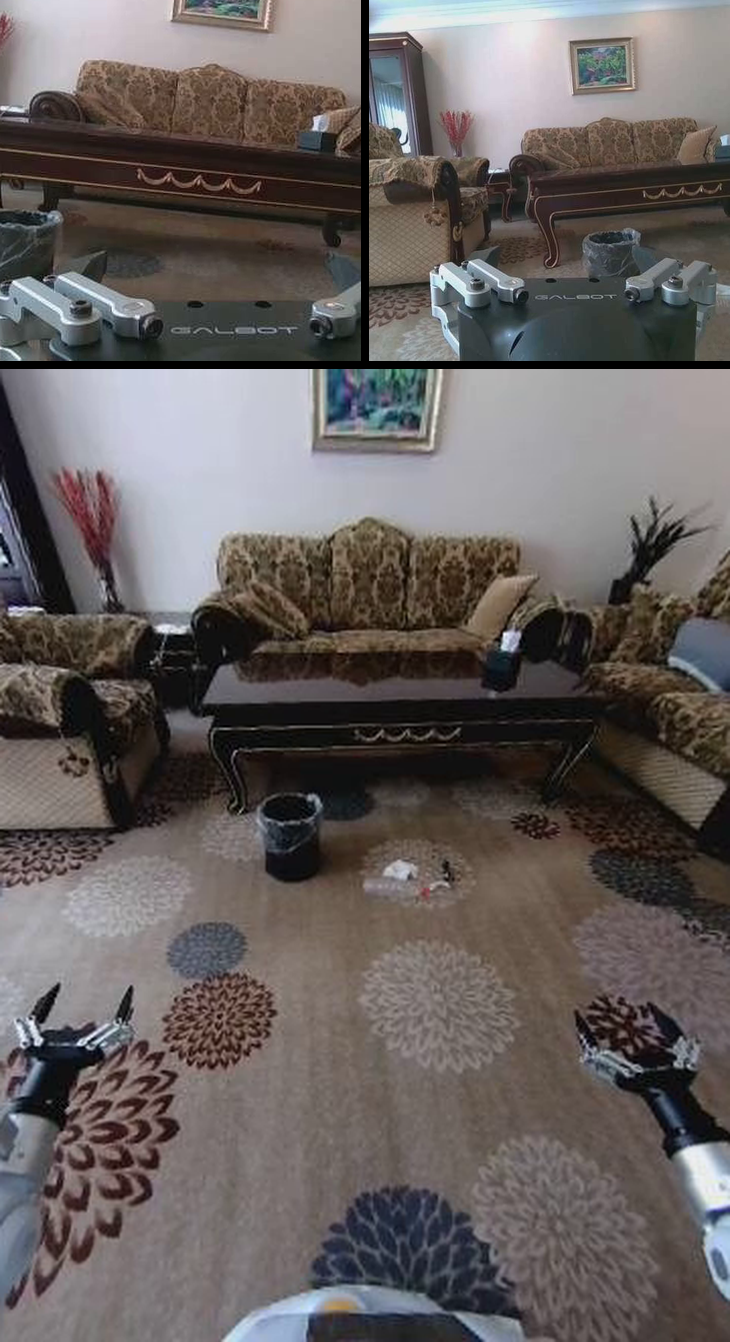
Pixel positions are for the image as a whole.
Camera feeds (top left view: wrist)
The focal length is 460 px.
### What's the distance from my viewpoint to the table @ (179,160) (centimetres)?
Approximately 163.8 centimetres.

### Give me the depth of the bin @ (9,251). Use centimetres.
Approximately 118.5 centimetres.

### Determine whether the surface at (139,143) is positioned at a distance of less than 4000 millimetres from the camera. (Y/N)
Y.

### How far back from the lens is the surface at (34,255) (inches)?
Approximately 47.8 inches.

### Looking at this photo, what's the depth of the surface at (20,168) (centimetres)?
Approximately 165.9 centimetres.

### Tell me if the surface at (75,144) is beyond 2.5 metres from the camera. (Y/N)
N.

